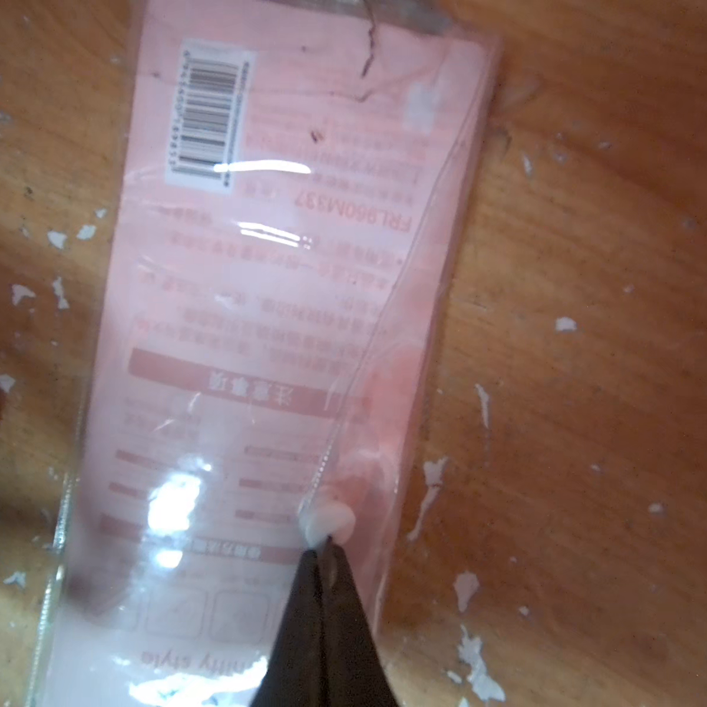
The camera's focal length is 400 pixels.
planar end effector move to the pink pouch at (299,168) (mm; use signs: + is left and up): 7, 81
